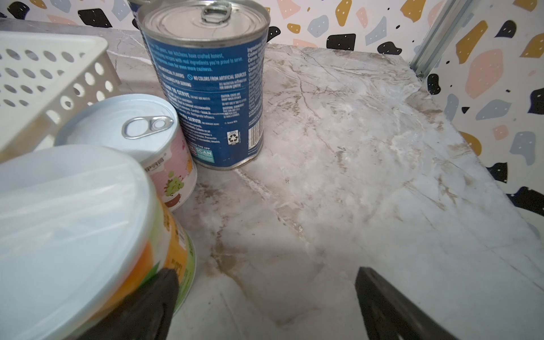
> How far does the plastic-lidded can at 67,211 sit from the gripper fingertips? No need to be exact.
87mm
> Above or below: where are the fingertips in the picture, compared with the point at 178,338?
above
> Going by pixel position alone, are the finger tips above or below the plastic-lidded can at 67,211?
below
